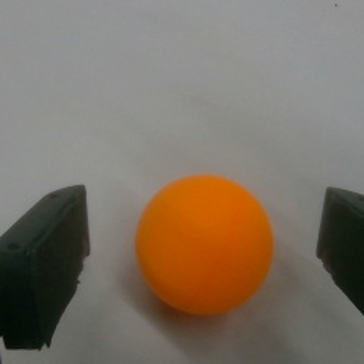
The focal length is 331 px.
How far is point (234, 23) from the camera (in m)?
0.18
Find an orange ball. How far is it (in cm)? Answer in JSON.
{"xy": [202, 244], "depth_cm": 9.2}
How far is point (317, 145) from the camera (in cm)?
14.8
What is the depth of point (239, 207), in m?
0.10
